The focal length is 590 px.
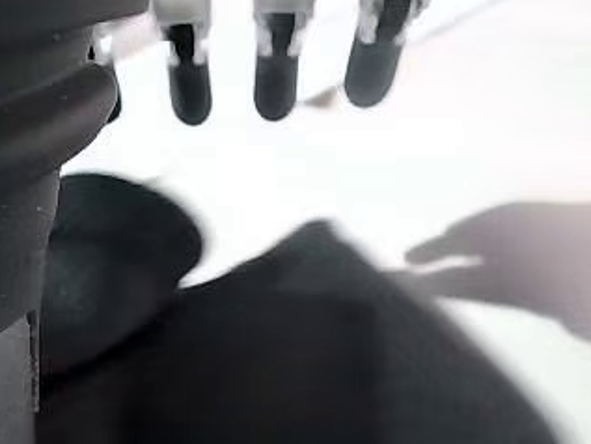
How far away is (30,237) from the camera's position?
66 millimetres

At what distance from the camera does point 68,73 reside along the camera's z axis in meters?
0.06

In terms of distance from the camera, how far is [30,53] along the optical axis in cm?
5.5

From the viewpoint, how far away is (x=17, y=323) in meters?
0.07

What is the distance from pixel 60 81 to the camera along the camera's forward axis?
6.0 centimetres

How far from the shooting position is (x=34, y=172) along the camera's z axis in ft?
0.20

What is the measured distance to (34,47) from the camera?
0.182ft

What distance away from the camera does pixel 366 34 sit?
168 mm

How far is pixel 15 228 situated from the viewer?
0.06 m
